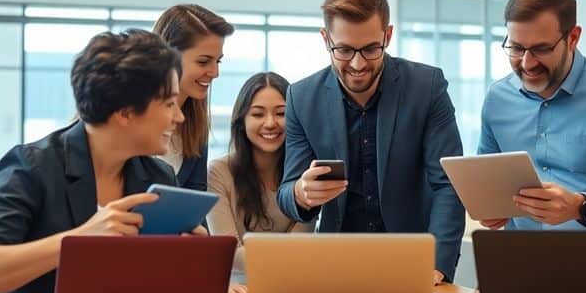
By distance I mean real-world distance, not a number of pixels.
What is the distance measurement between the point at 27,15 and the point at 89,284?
12.9 meters

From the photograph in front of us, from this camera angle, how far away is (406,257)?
234cm

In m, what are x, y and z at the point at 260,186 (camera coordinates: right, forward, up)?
(-0.11, 3.94, -0.14)

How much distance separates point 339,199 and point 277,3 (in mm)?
12420

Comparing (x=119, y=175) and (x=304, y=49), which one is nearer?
(x=119, y=175)

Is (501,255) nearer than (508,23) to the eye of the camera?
Yes

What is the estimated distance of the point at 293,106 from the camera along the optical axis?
3743 millimetres

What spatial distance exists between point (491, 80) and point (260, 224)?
23.5 ft

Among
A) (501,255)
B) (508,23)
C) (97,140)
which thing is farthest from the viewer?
(508,23)

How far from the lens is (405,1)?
12381mm

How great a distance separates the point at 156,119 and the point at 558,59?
55.1 inches

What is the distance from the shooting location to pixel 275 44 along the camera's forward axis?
52.6 feet

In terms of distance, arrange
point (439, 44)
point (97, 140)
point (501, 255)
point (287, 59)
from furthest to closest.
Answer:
1. point (287, 59)
2. point (439, 44)
3. point (97, 140)
4. point (501, 255)

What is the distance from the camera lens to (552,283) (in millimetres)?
2310

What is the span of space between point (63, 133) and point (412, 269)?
1.01 metres

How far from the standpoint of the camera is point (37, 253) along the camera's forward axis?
253 cm

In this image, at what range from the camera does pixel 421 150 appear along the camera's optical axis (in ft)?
12.1

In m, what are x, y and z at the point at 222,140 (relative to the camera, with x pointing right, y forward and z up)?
(-0.98, 16.26, 0.08)

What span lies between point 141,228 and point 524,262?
81 centimetres

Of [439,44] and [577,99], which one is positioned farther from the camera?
[439,44]

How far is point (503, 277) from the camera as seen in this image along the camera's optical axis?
7.64 feet

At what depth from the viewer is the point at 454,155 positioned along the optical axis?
366 centimetres

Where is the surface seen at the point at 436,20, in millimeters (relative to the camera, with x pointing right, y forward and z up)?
(1458, 11703, 1281)
